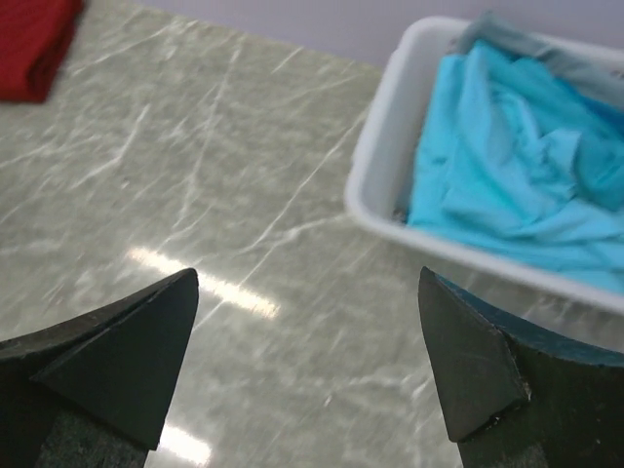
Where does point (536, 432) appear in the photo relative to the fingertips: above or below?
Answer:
below
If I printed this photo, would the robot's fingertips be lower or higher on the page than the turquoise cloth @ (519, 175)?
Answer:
lower
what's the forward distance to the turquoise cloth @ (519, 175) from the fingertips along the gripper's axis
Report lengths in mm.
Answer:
195mm
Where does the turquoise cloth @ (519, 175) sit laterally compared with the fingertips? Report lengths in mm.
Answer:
194mm to the right
